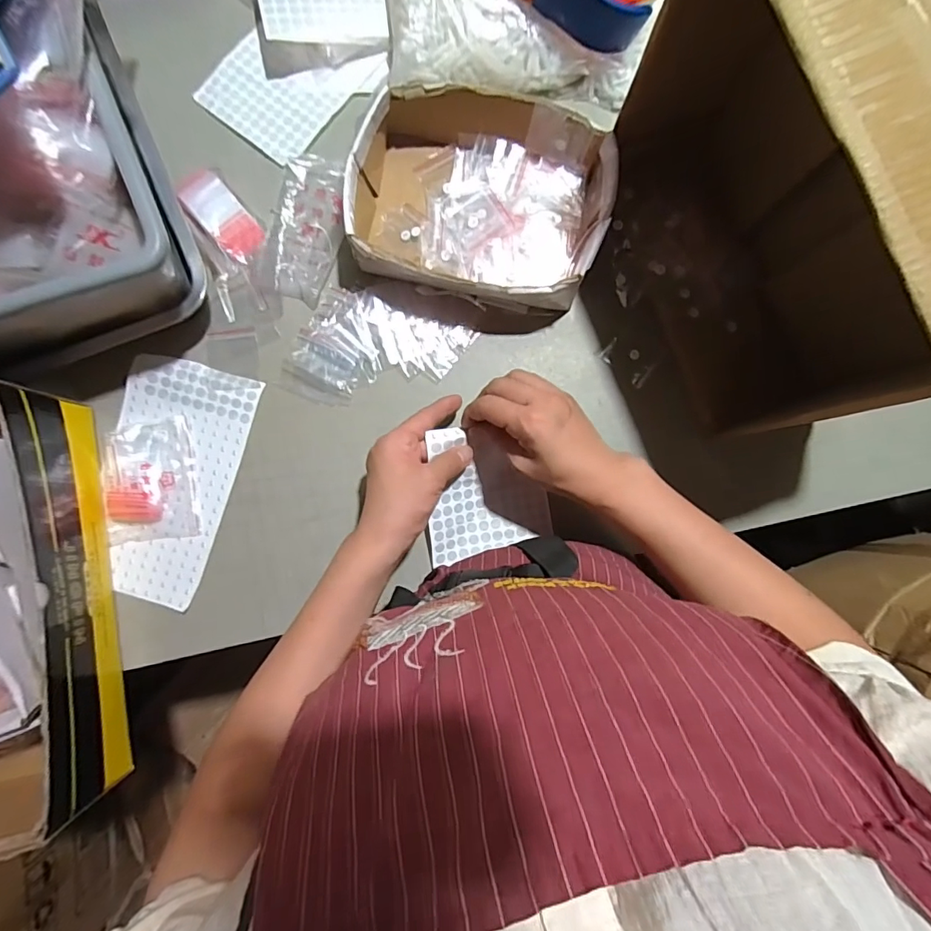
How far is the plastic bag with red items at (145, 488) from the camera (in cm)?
46.4
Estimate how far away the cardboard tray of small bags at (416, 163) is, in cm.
46.8
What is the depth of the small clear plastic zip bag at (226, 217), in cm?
48.1
